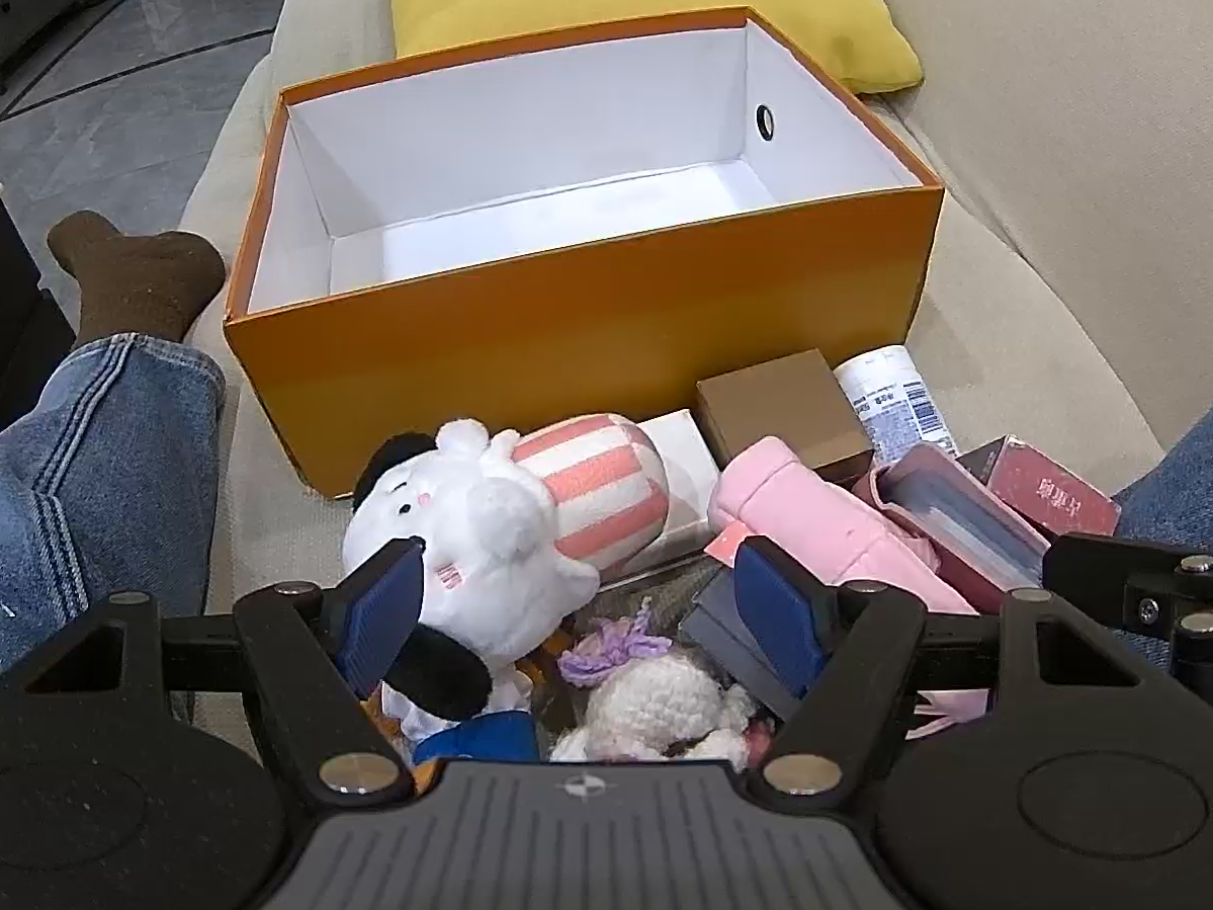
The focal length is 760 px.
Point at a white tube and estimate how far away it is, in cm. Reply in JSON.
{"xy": [898, 397], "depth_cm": 31.9}
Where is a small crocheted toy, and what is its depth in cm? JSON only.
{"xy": [651, 690], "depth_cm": 21.0}
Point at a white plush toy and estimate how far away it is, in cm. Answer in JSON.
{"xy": [479, 518], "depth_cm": 21.9}
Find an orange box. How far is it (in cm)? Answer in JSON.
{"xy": [580, 326], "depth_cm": 29.1}
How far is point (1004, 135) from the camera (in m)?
0.51
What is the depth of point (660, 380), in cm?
32.2
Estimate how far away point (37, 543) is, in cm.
23.3
